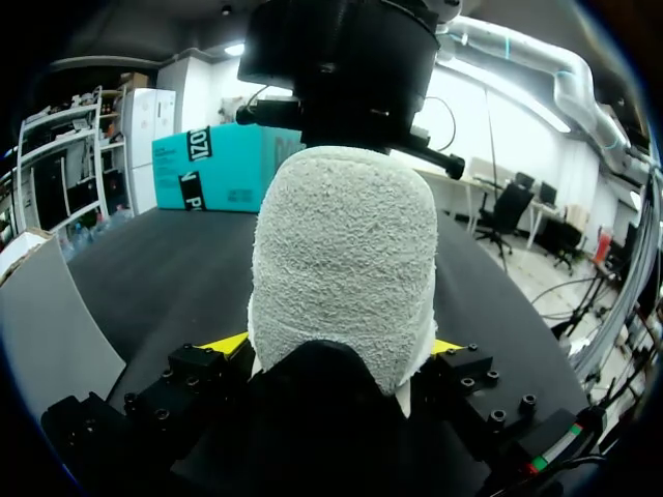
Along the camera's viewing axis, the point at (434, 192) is 9.9 ft out.
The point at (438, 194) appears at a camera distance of 9.9 ft.
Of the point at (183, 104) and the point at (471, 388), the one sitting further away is the point at (183, 104).
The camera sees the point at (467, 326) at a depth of 0.5 ft.
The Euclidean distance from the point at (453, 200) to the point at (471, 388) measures 11.9 ft.
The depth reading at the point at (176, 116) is 7.0 ft.
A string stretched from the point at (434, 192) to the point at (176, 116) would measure 13.6 ft.
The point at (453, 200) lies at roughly 9.9 ft from the camera.
